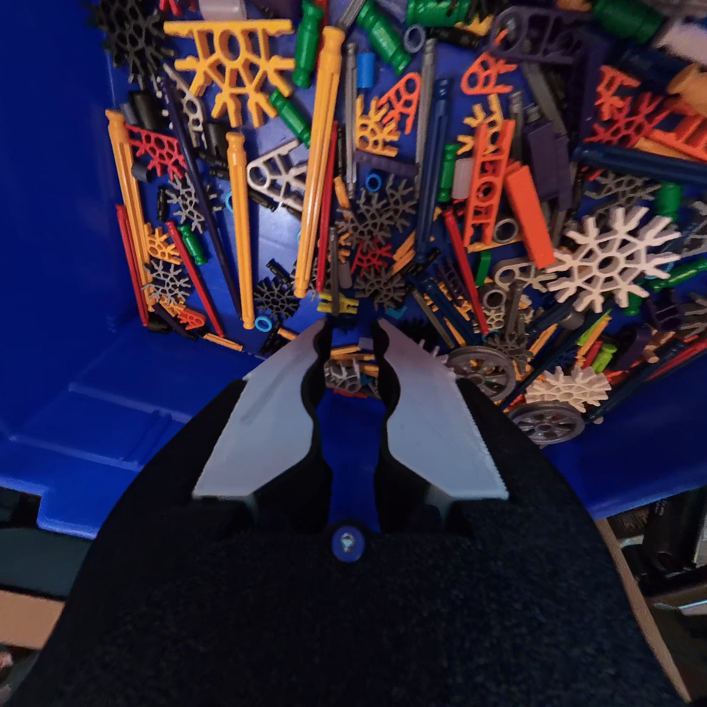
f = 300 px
depth difference (the point at (685, 356) farther than the point at (493, 455)) - 62 mm
camera proximity the point at (529, 42) vs the point at (683, 240) - the point at (529, 42)
camera range to the point at (241, 218) - 119 mm
3D dist the point at (467, 236) to the point at (683, 240) - 73 mm
camera-to-point at (467, 236) distance - 110 mm
the point at (90, 72) camera range - 93 mm
